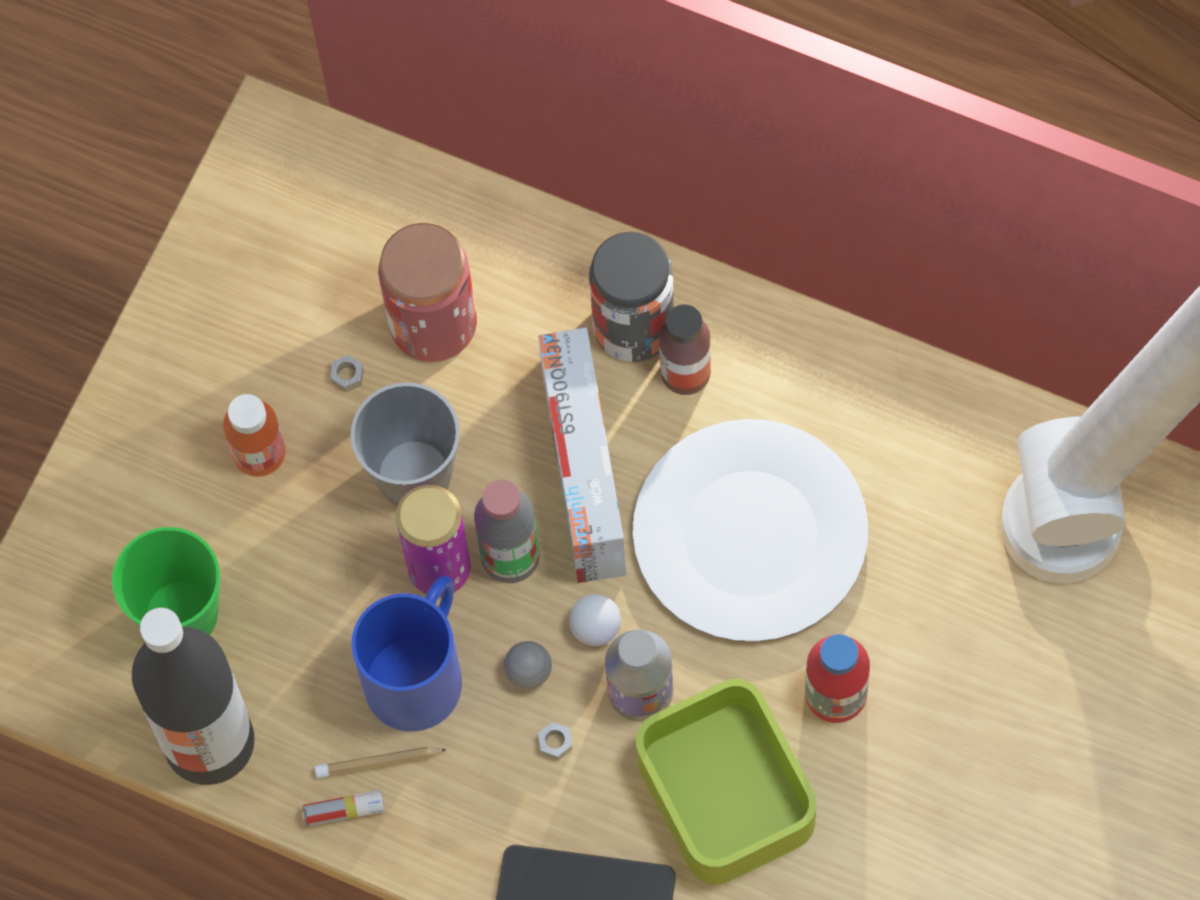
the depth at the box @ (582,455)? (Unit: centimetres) 330 centimetres
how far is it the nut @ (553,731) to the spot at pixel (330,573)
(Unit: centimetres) 24 centimetres
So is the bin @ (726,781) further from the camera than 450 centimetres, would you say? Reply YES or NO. NO
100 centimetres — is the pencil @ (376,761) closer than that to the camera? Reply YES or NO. NO
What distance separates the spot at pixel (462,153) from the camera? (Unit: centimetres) 384 centimetres
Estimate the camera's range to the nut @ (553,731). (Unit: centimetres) 331 centimetres
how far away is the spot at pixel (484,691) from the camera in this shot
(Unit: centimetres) 333 centimetres
